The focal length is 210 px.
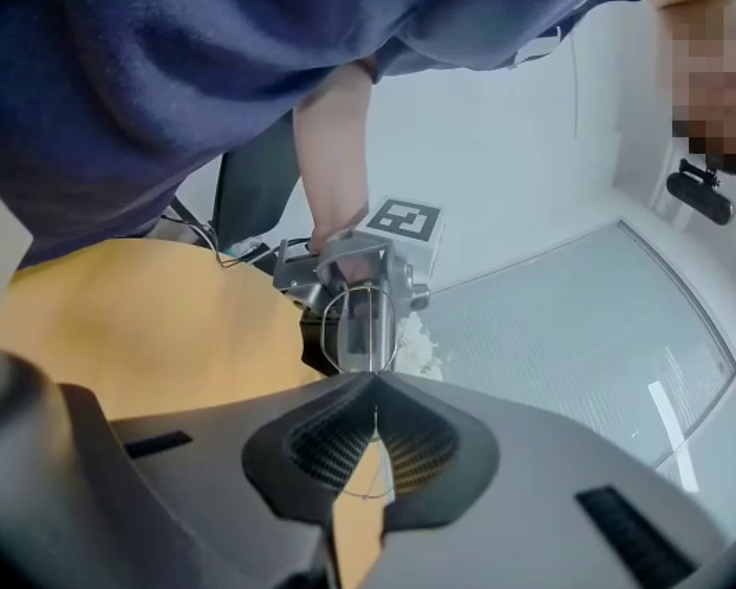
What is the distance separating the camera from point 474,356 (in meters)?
0.79

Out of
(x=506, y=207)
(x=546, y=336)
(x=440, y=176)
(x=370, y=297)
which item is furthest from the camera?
(x=506, y=207)

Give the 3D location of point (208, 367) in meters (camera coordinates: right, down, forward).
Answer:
(-0.232, 0.112, 0.262)

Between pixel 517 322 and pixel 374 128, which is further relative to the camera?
pixel 517 322

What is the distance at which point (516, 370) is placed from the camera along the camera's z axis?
688mm

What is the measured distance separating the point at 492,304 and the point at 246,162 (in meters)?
1.07

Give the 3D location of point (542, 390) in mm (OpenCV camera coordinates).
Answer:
(629, 368, 606)

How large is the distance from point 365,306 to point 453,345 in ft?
2.72

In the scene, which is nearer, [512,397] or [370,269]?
[370,269]

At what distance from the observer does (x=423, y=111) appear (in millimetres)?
623

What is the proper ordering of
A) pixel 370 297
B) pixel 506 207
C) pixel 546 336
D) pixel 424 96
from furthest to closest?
pixel 506 207 → pixel 546 336 → pixel 424 96 → pixel 370 297

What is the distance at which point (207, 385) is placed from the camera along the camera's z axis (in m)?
0.25

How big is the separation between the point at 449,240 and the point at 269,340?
1021 mm

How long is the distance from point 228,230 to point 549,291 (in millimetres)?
1303

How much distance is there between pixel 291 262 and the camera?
0.610ft

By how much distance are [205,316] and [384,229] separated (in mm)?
304

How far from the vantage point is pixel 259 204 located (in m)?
0.62

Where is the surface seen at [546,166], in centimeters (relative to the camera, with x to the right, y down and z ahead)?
(95.2, -65.3, 77.3)

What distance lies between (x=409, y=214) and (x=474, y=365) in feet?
2.64

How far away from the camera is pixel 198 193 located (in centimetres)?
79.6

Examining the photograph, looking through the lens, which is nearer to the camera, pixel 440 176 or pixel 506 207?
pixel 440 176

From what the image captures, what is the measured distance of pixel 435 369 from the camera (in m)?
0.33

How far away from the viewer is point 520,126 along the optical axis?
2.096 ft
